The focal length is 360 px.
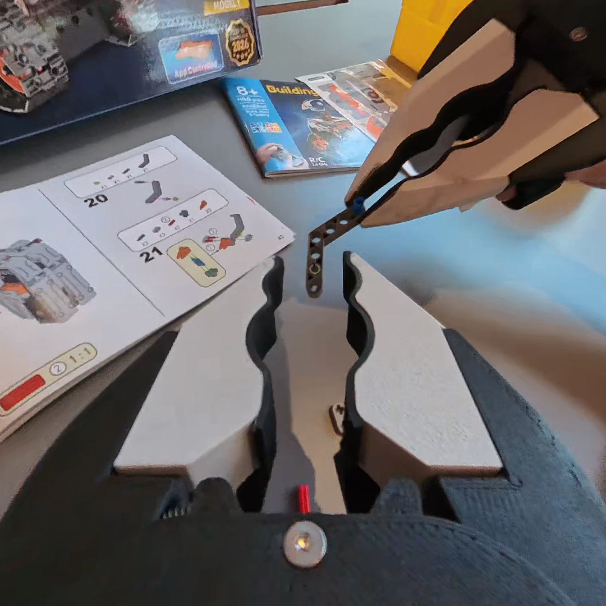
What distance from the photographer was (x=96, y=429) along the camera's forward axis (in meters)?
0.073

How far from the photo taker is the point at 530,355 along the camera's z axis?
233 mm

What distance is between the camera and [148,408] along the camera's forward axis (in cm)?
7.6

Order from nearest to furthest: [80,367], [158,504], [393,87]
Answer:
[158,504]
[80,367]
[393,87]

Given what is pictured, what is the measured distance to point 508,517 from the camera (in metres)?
0.057

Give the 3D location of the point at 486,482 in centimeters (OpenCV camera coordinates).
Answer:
(3.1, 3.0, 6.2)

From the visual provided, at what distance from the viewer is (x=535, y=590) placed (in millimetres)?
46

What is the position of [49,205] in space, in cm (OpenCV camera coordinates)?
(-14.5, -5.6, 21.2)

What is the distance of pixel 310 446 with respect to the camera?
0.176 metres

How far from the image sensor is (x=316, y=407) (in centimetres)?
18.7

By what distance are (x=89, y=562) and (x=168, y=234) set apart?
7.65 inches

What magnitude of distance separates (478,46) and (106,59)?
214 millimetres

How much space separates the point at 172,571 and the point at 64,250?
0.194 meters

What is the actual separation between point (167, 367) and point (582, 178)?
0.713 ft

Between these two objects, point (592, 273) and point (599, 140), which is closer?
point (599, 140)

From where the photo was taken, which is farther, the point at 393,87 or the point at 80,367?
the point at 393,87

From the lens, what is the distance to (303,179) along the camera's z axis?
0.278 m

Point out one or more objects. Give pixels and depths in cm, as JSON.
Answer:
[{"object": "bent grey beam", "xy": [315, 250], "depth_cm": 16.7}]
